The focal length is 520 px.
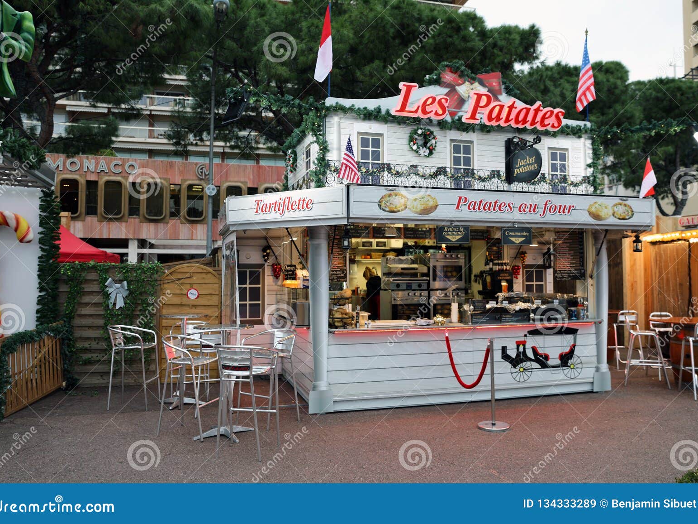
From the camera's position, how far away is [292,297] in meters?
9.94

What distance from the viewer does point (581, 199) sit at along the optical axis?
331 inches

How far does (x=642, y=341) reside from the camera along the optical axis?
558 inches

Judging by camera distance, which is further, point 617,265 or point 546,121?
point 617,265

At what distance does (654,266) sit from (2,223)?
14.7 metres

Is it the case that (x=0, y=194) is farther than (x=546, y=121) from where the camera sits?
No

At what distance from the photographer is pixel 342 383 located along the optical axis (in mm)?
7574

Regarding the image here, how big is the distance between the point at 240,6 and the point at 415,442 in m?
14.9

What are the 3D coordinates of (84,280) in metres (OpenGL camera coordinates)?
(-4.73, -0.32, -9.27)

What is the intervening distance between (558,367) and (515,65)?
37.4 feet

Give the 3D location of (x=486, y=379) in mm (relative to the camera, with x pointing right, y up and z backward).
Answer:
(2198, -1867, -8278)

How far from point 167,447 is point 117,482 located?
109cm

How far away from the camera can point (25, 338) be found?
7.36 m

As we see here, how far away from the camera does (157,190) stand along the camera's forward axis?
73.7 feet

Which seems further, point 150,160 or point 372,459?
point 150,160

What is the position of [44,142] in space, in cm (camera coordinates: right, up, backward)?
(-796, 310, -1353)

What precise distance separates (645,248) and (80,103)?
34.1m

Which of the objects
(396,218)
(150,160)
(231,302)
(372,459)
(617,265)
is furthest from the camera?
(150,160)

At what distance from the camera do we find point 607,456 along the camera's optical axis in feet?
18.3

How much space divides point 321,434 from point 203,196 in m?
18.5

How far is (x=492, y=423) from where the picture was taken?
22.0ft

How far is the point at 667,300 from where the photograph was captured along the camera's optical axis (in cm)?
1355

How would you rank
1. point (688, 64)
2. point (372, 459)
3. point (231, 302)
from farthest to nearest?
point (688, 64)
point (231, 302)
point (372, 459)
